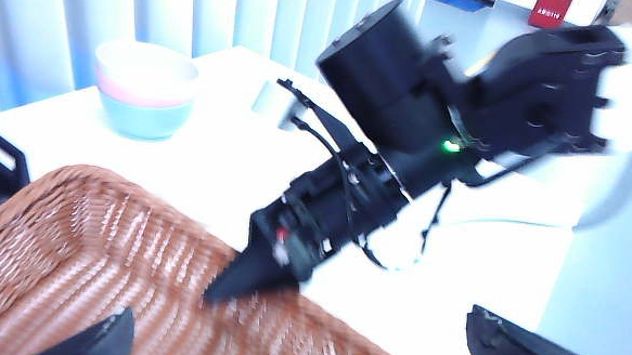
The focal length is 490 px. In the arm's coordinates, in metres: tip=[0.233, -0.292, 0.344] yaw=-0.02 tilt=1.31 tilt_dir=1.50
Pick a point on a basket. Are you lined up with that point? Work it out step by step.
Basket: pixel (110, 277)
Going straight down, the gripper lands: below the image
Error right in the image ≈ -0.134 m
Error up in the image ≈ 0.234 m
Image right, in the arm's axes = (cos(yaw), sin(yaw)) = (cos(-0.02), sin(-0.02)) = (1.000, -0.020)
Image up, in the arm's axes = (-sin(yaw), cos(yaw)) = (0.020, 1.000)
Move = error right · image right + error up · image up = -0.134 · (1.000, -0.020) + 0.234 · (0.020, 1.000) = (-0.129, 0.237) m
Goal = tip + move = (0.233, -0.292) + (-0.129, 0.237) = (0.104, -0.055) m
Distance to move = √((-0.129)² + 0.237²) = 0.270 m
Lined up (within 0.02 m)? 0.270 ≥ 0.02, so no
